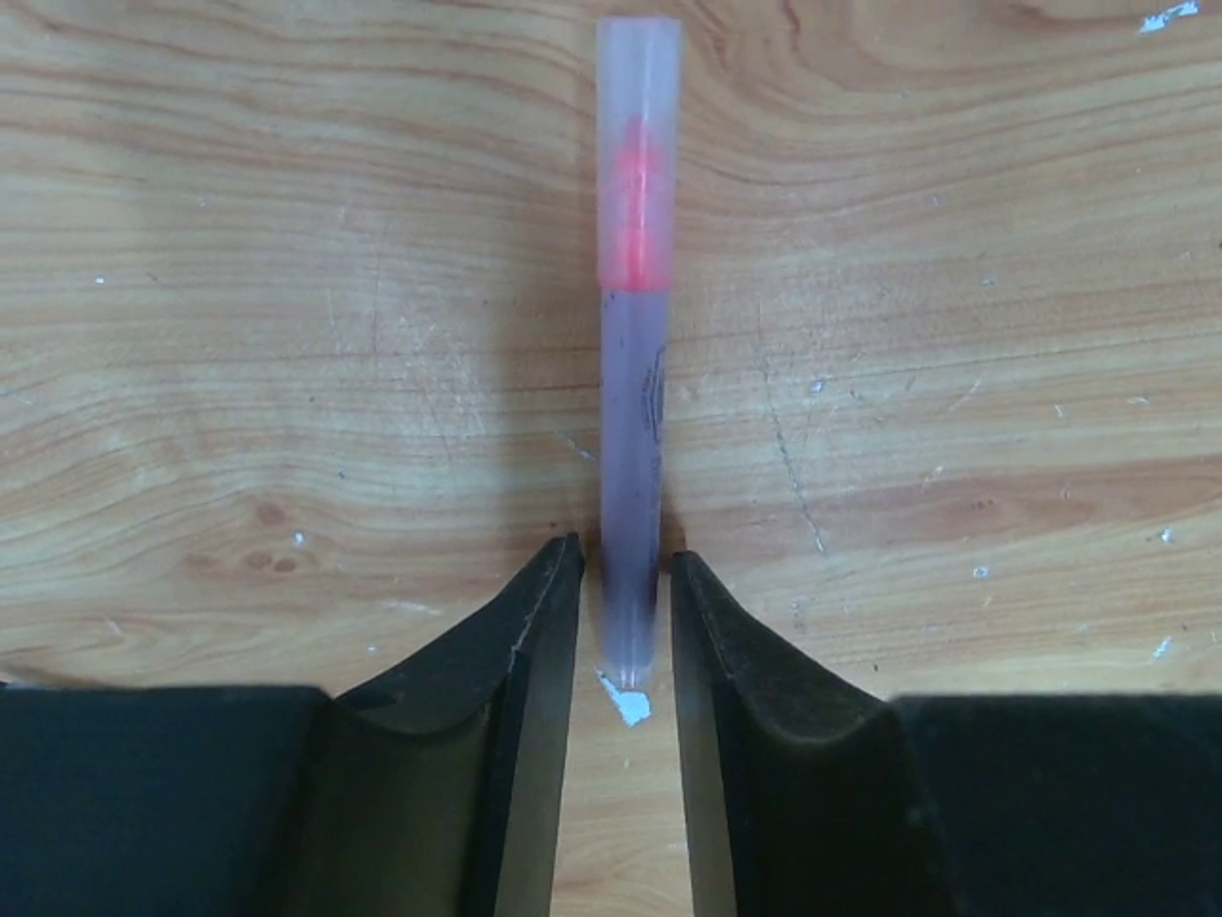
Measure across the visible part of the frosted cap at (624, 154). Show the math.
True size ≈ 1.3 cm
Endpoints: (598, 154), (674, 154)
Apparent size = 674 - 598 = 76 px
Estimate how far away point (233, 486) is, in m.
0.143
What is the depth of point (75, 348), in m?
0.132
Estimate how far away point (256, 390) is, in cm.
13.6
